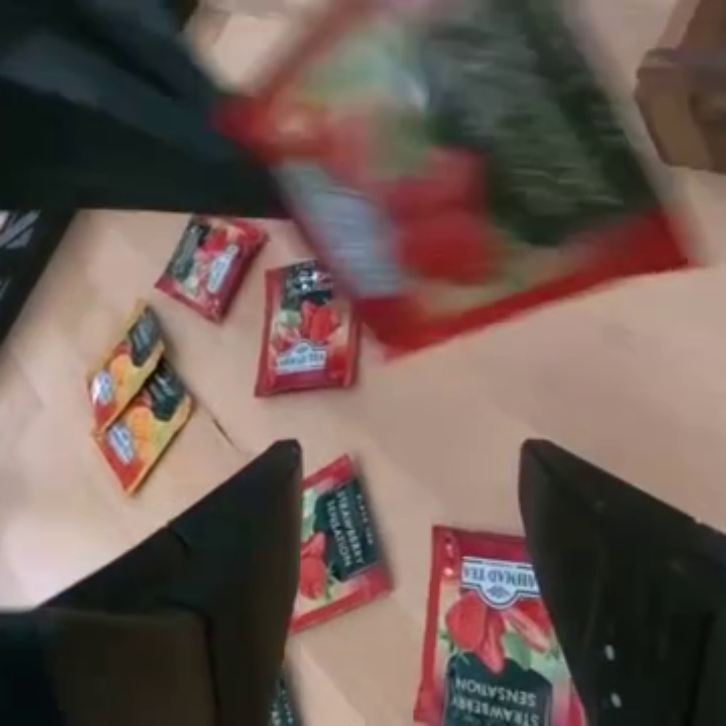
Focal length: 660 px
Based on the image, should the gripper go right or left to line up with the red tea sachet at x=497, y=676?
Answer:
Right
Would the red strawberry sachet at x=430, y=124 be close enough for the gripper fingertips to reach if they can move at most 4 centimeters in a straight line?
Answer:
Nope
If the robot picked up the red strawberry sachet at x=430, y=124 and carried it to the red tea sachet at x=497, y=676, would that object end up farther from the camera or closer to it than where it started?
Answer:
Farther
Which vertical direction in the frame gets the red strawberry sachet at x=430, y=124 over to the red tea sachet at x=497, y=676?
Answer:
Down
